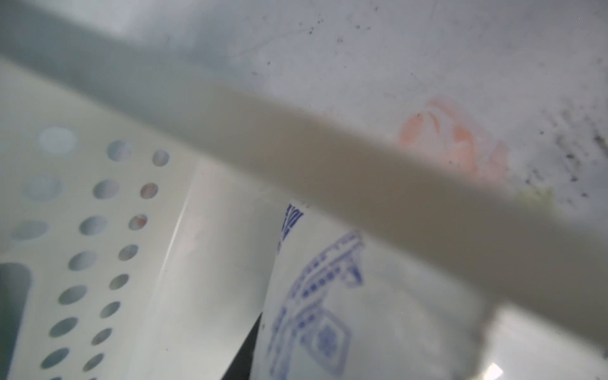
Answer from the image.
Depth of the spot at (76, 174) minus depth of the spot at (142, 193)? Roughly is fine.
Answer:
-2 cm
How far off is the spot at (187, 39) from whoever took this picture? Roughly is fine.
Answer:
11 cm
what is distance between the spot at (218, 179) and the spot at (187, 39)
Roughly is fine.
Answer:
7 cm
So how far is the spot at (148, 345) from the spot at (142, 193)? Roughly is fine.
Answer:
8 cm
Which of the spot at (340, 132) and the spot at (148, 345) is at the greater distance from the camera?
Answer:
The spot at (148, 345)
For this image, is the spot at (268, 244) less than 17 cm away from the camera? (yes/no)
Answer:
Yes
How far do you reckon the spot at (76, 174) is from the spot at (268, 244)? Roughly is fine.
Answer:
7 cm
